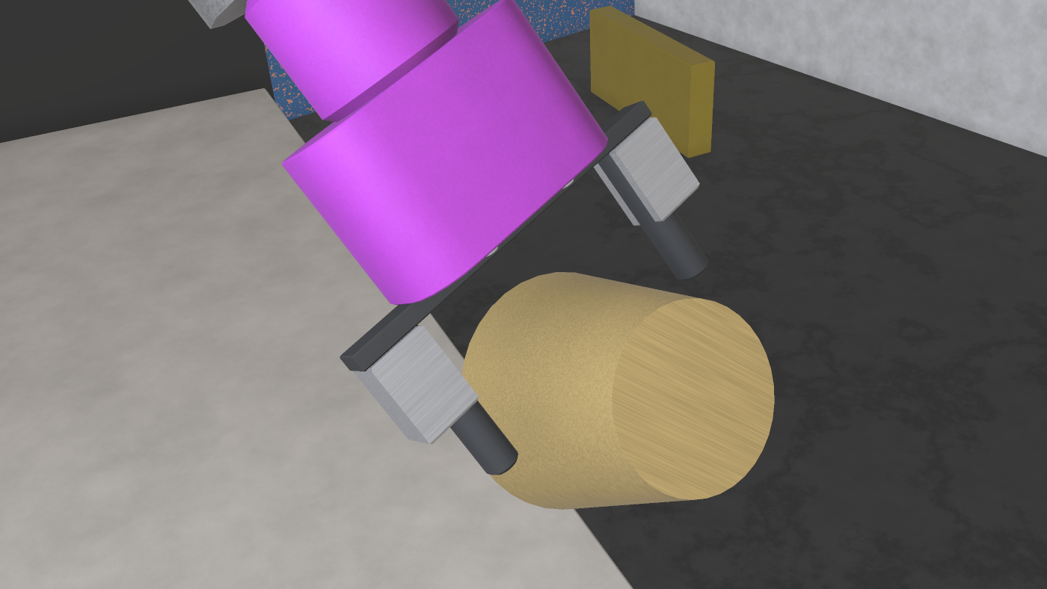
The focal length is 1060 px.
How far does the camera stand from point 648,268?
98.08 inches

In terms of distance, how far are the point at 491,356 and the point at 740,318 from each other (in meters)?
0.08

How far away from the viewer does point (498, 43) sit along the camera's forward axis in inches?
12.18

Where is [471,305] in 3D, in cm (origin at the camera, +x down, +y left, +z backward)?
(2.5, 11.8, -239.8)

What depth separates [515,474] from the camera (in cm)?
35.8

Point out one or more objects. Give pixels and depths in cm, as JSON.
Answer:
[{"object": "cup", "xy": [620, 392], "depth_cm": 30.7}]

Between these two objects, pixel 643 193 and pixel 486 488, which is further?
pixel 486 488

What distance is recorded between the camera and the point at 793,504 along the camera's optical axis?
1822 mm

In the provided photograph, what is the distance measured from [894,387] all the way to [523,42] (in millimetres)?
1921

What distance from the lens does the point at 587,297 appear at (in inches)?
13.53

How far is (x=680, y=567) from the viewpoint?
1.72 metres

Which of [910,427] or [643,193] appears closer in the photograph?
[643,193]

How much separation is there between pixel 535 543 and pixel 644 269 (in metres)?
1.77

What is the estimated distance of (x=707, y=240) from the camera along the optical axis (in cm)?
258.8

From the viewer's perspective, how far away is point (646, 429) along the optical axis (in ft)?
1.02

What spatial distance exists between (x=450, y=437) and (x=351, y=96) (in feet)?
1.91

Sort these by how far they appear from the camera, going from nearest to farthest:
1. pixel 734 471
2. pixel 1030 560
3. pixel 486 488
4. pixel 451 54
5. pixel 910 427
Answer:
pixel 451 54
pixel 734 471
pixel 486 488
pixel 1030 560
pixel 910 427

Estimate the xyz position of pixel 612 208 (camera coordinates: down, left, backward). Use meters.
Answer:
(-0.224, -0.230, -2.751)
